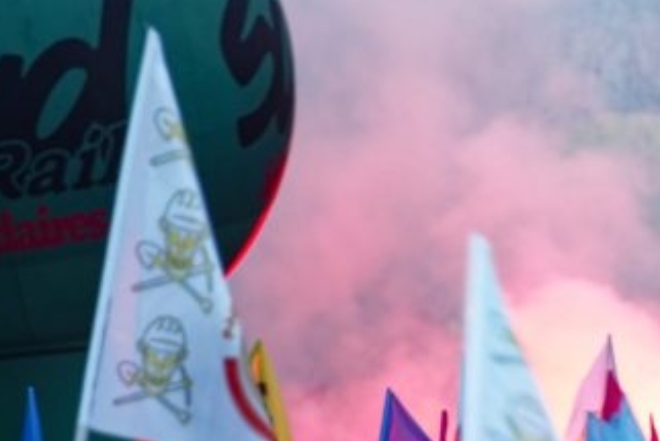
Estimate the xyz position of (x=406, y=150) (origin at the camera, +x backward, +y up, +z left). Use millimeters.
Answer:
(-38599, 716, -790)

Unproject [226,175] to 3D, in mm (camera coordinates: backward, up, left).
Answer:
(-21416, 256, 589)

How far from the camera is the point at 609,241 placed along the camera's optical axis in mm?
39831

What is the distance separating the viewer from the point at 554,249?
3907cm

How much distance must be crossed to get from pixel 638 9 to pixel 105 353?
33.3 meters

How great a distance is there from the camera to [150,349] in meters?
8.45

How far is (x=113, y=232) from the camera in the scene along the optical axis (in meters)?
8.61

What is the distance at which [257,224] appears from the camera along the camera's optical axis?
22.7 m

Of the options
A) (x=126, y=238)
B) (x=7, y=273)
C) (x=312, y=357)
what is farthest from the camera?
(x=312, y=357)

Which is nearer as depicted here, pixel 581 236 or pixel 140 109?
pixel 140 109

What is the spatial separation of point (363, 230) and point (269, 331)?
1651 mm

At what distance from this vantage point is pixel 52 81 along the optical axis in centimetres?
2042

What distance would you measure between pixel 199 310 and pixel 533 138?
31525 mm

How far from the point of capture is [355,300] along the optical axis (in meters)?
37.4

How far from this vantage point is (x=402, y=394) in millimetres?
37247

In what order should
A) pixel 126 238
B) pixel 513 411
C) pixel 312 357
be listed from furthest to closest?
pixel 312 357, pixel 126 238, pixel 513 411

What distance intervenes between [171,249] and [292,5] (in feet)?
99.4

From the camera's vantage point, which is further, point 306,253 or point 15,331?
point 306,253

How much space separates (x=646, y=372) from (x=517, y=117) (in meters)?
3.36

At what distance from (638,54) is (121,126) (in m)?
21.2

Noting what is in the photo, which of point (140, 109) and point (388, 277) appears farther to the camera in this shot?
point (388, 277)

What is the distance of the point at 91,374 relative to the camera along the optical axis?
836 centimetres

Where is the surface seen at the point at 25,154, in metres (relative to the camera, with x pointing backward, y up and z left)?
(-20.58, 0.36, 1.66)
